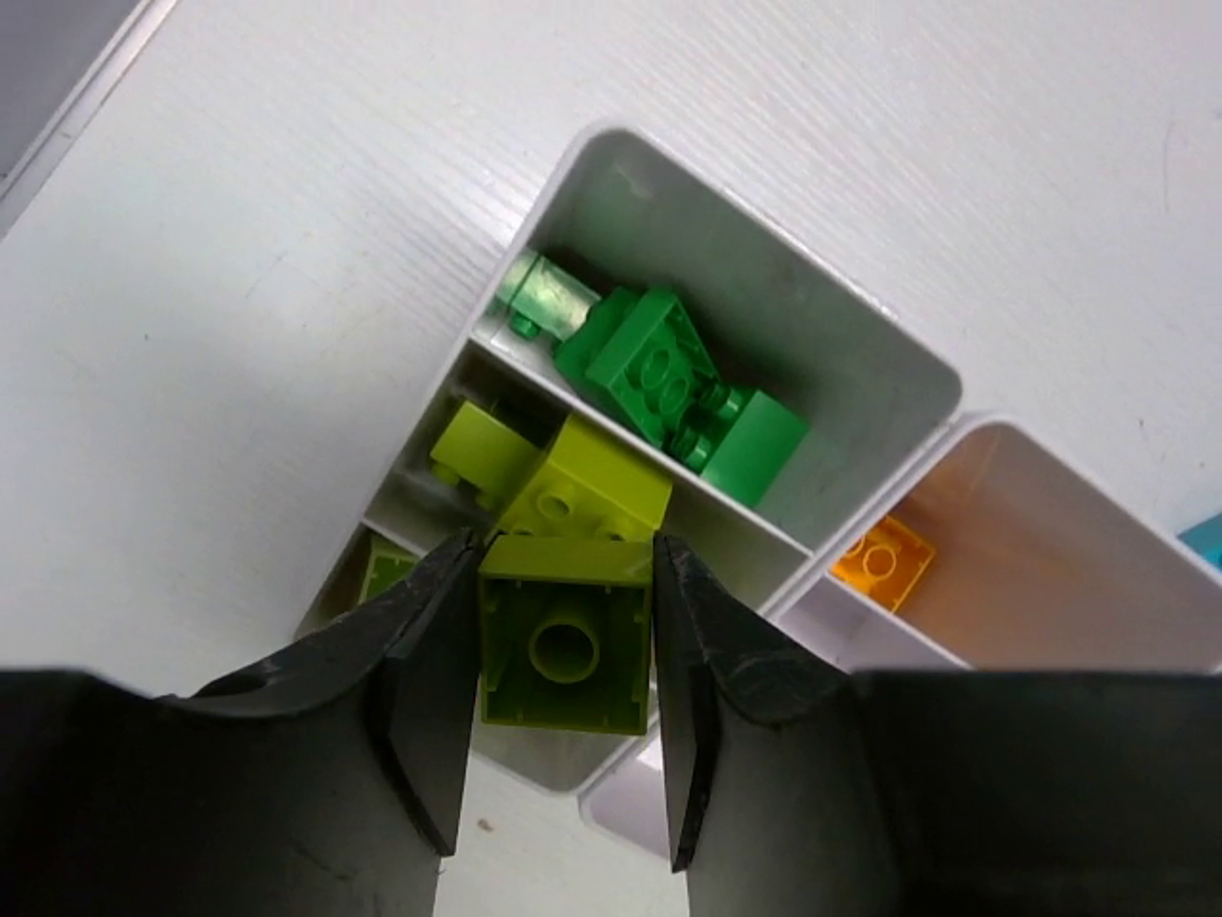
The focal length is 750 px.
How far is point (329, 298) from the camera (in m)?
0.260
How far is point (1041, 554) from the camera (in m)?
0.222
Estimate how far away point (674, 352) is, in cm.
22.3
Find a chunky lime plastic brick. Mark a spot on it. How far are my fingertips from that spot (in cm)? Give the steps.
Where the fingertips would meet: pixel (569, 550), depth ≈ 14.9 cm
Chunky lime plastic brick: pixel (562, 600), depth ≈ 13.8 cm
Ahead = object depth − fingertip depth = 13.8 − 14.9 = -1.1 cm
Right of the fingertips ≈ -0.1 cm
Down from the fingertips ≈ 0.8 cm
Straight-line distance = √(ahead² + right² + down²) = √((-1.1)² + (-0.1)² + 0.8²) = 1.4 cm
